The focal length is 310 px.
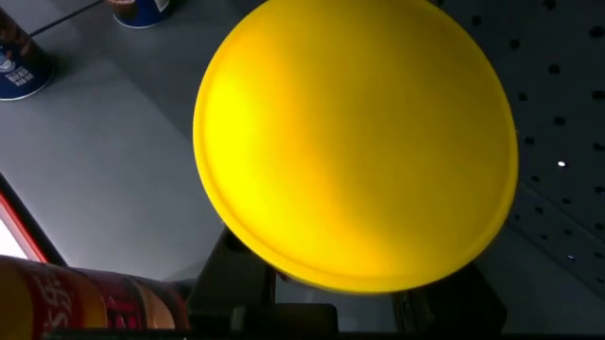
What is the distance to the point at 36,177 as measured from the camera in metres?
0.27

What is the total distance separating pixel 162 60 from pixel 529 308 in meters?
0.41

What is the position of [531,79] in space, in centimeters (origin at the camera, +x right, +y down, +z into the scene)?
(14.4, -5.7, 19.1)

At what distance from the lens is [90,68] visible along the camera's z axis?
1.051 ft

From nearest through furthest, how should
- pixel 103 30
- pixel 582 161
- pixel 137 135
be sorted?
pixel 582 161
pixel 137 135
pixel 103 30

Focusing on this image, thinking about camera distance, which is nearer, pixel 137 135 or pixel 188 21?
pixel 137 135

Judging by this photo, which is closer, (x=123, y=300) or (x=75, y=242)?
(x=123, y=300)

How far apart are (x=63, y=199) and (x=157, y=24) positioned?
21.4 cm

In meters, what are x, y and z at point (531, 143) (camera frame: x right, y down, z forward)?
(0.166, -0.020, 0.221)

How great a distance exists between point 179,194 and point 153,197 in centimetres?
2.2

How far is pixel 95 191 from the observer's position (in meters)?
0.27

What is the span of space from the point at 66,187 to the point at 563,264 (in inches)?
17.04

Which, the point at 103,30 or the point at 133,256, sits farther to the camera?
the point at 103,30

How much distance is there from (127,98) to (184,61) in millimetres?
71

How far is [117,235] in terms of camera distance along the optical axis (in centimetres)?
25.1

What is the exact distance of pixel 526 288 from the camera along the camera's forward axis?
256 mm

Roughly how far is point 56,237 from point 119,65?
183 millimetres

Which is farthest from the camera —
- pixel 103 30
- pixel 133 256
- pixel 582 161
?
pixel 103 30

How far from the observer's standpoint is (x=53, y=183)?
10.45 inches

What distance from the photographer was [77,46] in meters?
0.33

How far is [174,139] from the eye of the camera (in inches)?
11.50

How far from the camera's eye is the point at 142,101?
308 mm

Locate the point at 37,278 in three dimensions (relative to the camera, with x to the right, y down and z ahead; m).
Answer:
(-0.080, 0.033, 0.093)
